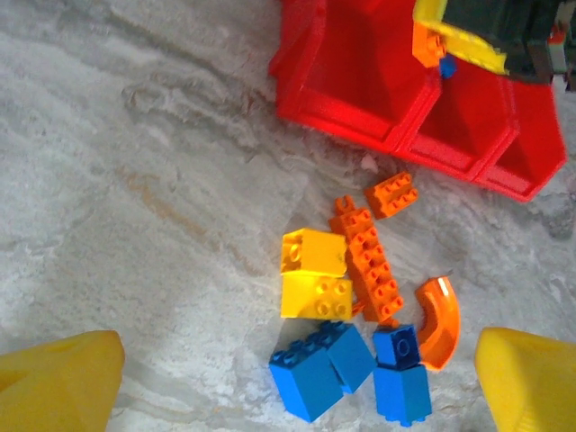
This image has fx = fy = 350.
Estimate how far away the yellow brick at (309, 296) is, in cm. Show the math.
Physical size ~ 5.6 cm
Opposite edges: (281, 295), (351, 299)
Size in the image = sqrt((351 - 281)**2 + (299 - 295)**2) = 70 px
Depth = focal length * physical size / size in the image = 350 * 5.6 / 70 = 28.0 cm
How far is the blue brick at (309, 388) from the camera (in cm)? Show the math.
Physical size ~ 5.0 cm
Opposite edges: (291, 344), (320, 414)
Size in the image = sqrt((320 - 291)**2 + (414 - 344)**2) = 76 px
Depth = focal length * physical size / size in the image = 350 * 5.0 / 76 = 23.0 cm
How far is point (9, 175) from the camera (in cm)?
20.0
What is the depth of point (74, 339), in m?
0.084
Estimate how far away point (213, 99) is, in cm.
27.9
